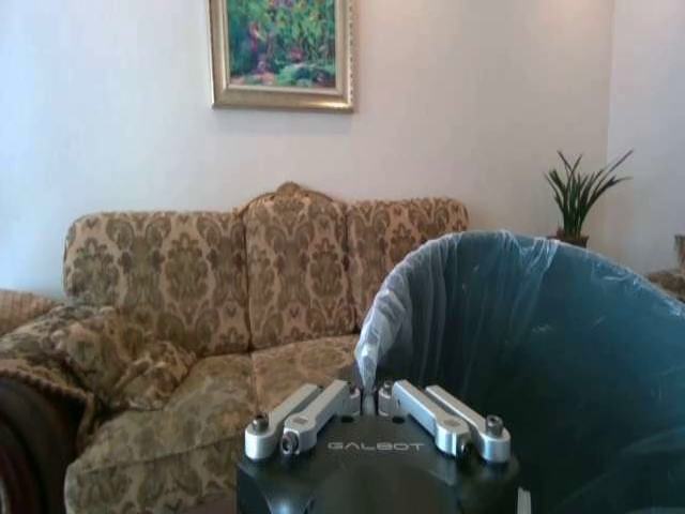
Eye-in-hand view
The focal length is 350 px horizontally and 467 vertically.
At what distance from the camera does the surface at (128, 144) appear? Roughly is fine.
Answer:
Estimated at 178 centimetres.
At what distance from the camera does the surface at (176, 441) appear? Roughly is fine.
Answer:
Estimated at 105 centimetres.
At what distance from the camera does the surface at (273, 457) appear? Roughly is fine.
Answer:
Estimated at 14 centimetres.
At what distance from the camera does the surface at (554, 145) appear? Roughly is fine.
Answer:
Estimated at 263 centimetres.
At what distance from the camera does the surface at (306, 51) appear? Roughly is fine.
Answer:
Estimated at 201 centimetres.
At what distance from the camera does the surface at (169, 79) appear? Roughly is fine.
Answer:
Estimated at 182 centimetres.
